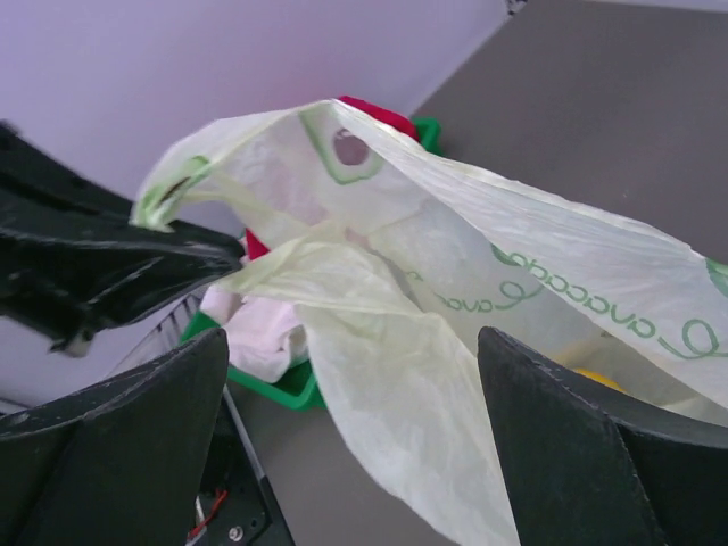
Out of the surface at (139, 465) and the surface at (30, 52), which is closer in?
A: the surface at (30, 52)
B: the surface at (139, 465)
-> B
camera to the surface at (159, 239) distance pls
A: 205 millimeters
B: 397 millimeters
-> A
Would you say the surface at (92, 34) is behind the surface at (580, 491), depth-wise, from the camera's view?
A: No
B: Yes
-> B
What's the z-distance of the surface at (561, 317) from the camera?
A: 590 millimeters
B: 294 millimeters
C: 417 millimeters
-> B
